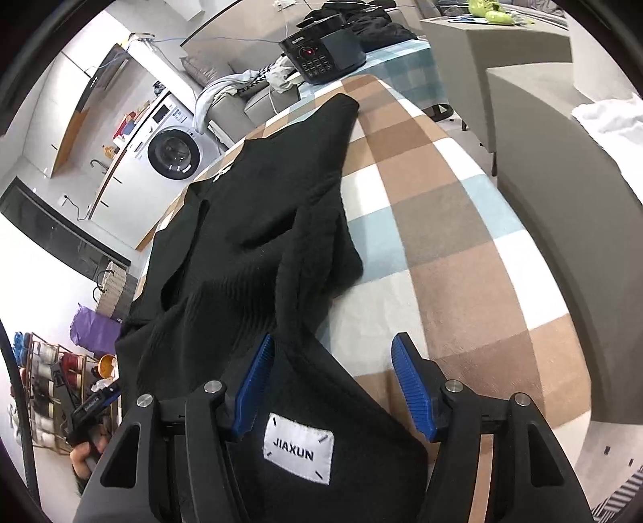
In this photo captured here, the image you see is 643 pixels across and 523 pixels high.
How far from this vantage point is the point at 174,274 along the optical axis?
33.3cm

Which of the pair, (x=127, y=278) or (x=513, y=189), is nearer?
(x=513, y=189)

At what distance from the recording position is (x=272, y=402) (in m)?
0.16

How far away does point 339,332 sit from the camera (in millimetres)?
176

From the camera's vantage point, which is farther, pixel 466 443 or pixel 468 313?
pixel 468 313

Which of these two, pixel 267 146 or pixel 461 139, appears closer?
pixel 267 146

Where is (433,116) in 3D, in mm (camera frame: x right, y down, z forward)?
(466, -727, 881)

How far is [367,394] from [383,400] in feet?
0.04

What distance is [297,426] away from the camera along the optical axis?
0.14 meters

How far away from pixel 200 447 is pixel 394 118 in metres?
0.35

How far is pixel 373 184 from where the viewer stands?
0.23 m

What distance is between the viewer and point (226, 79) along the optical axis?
1156 millimetres

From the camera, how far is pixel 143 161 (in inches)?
58.54

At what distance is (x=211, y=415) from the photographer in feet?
0.20

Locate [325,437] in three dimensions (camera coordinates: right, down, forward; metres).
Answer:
(-0.004, 0.102, 0.134)

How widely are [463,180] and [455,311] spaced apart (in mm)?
116

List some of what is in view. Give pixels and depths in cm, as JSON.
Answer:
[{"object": "white label", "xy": [299, 449], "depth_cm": 13.6}]

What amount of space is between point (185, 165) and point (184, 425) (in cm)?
218.3
